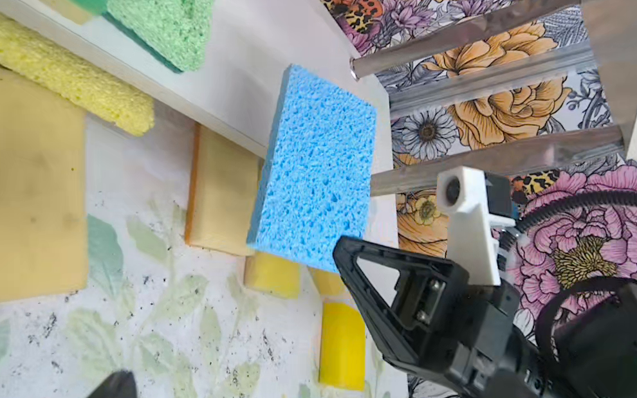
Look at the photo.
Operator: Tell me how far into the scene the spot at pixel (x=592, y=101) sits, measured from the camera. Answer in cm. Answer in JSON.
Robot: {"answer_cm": 81.4}
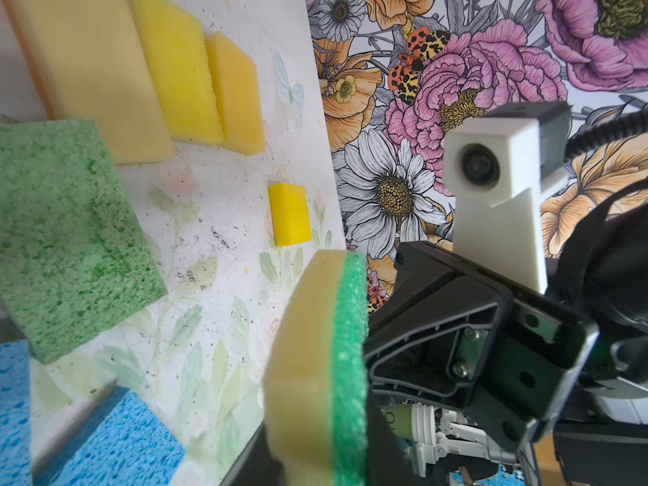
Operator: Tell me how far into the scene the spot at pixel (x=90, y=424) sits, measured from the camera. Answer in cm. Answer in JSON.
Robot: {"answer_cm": 17.7}
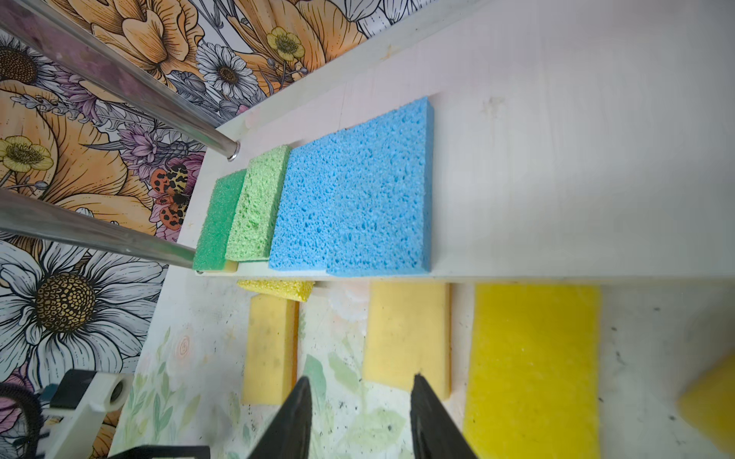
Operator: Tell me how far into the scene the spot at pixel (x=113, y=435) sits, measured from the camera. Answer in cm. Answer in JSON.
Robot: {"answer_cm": 53.0}
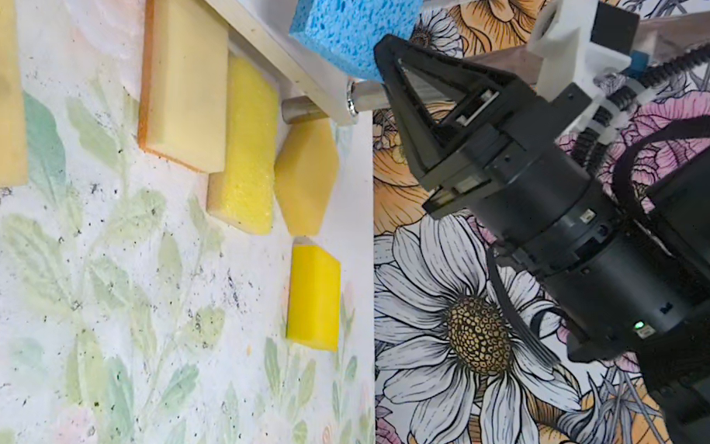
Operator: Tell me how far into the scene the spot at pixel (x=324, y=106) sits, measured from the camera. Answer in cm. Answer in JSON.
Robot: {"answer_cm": 44.5}
